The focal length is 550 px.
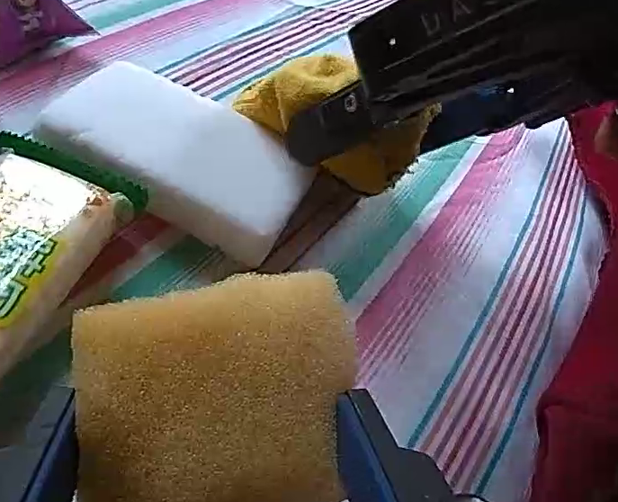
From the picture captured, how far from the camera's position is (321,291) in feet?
0.453

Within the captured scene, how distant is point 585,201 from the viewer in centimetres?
31.0

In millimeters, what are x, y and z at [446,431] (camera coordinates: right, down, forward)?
(49, 61, 180)

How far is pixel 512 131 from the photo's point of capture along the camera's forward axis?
33.1cm

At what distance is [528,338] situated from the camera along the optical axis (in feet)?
0.728

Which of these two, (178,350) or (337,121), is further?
(337,121)

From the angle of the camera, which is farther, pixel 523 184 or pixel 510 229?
pixel 523 184

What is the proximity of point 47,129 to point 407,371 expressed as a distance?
0.155 metres

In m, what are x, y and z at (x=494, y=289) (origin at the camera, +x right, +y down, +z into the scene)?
(0.082, 0.016, 0.232)

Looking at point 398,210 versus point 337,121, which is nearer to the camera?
point 337,121

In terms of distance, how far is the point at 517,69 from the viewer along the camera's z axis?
0.115 meters

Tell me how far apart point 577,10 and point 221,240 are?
0.130 m

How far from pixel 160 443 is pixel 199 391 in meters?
0.014

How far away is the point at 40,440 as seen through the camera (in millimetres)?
87

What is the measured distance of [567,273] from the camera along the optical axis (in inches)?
10.19

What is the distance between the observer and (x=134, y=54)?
25.1 cm

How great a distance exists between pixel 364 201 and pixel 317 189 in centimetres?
2.2

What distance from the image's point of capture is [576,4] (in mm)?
98

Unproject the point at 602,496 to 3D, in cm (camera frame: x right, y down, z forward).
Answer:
(8.9, 6.9, 13.4)

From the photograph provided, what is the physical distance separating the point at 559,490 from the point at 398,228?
125 mm

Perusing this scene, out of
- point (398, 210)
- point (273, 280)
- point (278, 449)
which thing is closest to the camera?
point (278, 449)

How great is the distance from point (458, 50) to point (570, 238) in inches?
7.78

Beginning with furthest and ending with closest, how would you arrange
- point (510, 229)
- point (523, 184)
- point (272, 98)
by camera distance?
point (523, 184) → point (510, 229) → point (272, 98)
